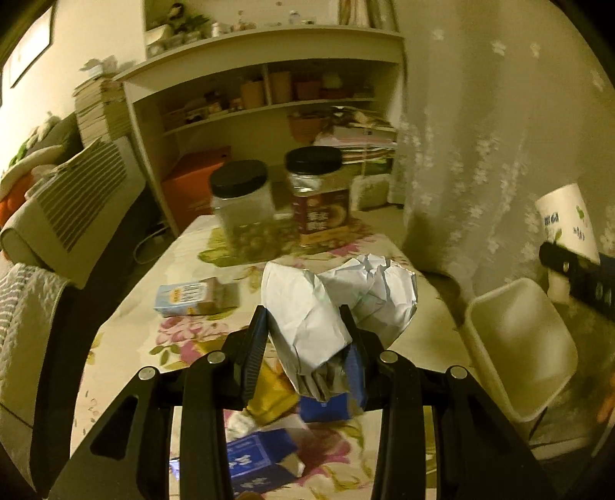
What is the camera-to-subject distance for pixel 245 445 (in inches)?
6.29

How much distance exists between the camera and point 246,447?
15.9cm

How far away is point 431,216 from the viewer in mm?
541

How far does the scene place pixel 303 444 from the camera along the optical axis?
0.196m

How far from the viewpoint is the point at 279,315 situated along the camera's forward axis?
0.112 m

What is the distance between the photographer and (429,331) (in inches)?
11.08

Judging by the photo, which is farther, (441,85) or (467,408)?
(441,85)

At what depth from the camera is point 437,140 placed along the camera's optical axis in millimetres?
427

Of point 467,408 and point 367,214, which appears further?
point 367,214

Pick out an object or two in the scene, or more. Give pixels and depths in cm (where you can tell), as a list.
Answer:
- crumpled white paper bag (319, 308): 10.0 cm
- white bin (519, 346)
- curtain (481, 154): 37.8 cm
- small carton (192, 300): 33.3 cm
- flowered table (127, 339): 30.8 cm

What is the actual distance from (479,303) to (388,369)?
1.138ft

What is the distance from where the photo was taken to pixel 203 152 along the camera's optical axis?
99.4cm

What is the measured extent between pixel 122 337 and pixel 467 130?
789mm

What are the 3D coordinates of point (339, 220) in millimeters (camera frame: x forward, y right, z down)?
(393, 61, -56)

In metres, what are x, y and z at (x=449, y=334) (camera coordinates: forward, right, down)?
(0.271, 0.205, 0.112)

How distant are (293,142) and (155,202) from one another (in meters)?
0.794

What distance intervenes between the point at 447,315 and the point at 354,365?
296mm

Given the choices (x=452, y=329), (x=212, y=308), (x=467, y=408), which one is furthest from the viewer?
(x=212, y=308)
